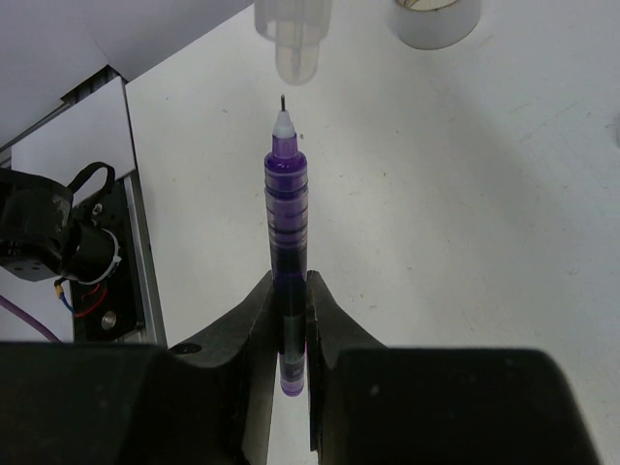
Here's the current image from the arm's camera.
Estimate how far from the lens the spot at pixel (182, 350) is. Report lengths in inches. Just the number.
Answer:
2.9
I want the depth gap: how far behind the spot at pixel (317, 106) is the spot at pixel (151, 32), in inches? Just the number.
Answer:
5.5
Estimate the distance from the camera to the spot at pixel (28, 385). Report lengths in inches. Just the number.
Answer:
1.3
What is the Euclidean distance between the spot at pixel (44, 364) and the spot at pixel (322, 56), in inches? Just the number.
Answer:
18.4
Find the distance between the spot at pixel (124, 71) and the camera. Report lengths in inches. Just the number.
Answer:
23.3
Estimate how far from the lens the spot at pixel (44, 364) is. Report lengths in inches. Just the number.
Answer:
1.3
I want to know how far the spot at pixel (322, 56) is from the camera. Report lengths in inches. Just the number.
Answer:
17.4
